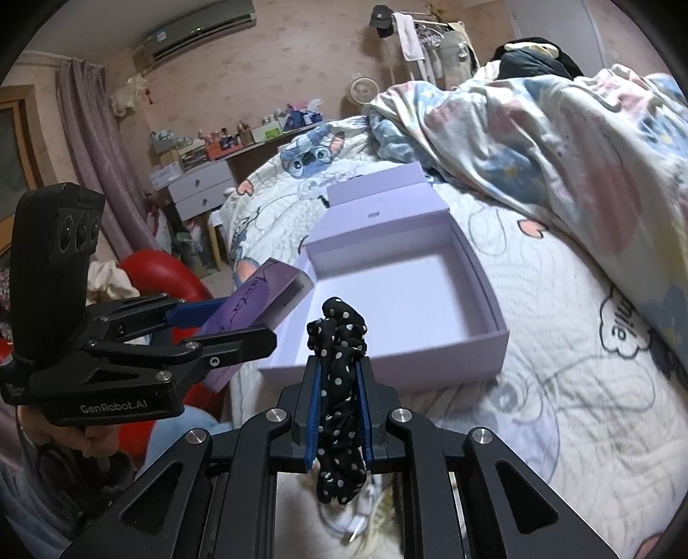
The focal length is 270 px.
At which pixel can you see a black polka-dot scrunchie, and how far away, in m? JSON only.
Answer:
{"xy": [340, 387], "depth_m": 0.106}

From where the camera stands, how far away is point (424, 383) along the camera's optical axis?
0.213 metres

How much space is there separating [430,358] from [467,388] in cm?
6.0

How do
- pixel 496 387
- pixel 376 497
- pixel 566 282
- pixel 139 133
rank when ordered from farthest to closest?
pixel 139 133, pixel 566 282, pixel 496 387, pixel 376 497

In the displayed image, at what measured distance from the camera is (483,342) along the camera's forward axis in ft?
0.571

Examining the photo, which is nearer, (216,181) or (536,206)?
(536,206)

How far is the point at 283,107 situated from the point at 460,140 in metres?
1.620

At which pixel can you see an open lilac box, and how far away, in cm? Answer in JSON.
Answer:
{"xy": [387, 357], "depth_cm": 19.5}

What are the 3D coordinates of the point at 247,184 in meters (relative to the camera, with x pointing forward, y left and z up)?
(0.704, 0.272, 0.323)

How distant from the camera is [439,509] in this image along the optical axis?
0.041m

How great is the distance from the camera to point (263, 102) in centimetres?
148.9

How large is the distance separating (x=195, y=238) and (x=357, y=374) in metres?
1.675

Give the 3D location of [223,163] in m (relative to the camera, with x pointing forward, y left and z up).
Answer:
(1.296, 0.669, 0.753)

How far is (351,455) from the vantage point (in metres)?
0.095

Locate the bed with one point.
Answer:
[559,387]

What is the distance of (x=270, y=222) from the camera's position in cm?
59.2

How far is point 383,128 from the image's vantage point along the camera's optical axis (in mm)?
709

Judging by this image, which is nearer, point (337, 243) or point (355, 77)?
point (337, 243)

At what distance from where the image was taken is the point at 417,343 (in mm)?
257

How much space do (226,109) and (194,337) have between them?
2.026m
